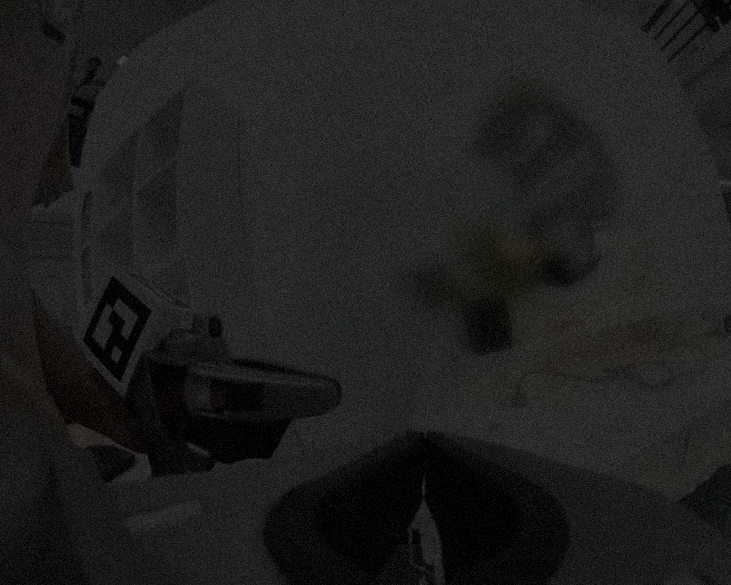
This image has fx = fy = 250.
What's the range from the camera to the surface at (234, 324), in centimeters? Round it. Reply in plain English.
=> Roughly 77 centimeters.
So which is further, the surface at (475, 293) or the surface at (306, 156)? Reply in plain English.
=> The surface at (306, 156) is the farther one.
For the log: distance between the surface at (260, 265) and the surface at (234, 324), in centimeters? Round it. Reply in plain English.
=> That's roughly 23 centimeters.
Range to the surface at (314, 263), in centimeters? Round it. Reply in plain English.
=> 81 centimeters, roughly.
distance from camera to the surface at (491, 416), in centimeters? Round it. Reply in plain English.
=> Depth: 36 centimeters.
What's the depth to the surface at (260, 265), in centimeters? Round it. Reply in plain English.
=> About 88 centimeters from the camera.
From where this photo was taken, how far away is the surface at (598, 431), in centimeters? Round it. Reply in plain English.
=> 24 centimeters or so.
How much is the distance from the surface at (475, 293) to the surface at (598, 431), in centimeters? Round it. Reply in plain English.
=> About 44 centimeters apart.
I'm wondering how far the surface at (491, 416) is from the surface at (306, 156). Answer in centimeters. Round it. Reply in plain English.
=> It's about 92 centimeters.
